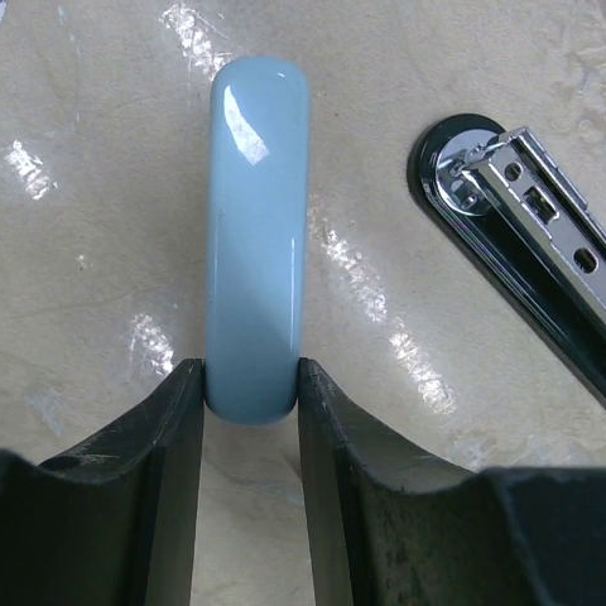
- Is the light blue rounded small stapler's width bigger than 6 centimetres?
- No.
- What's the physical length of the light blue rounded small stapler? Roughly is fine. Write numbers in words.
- Ten centimetres.
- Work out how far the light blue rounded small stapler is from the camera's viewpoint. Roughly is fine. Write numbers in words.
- Thirteen centimetres.
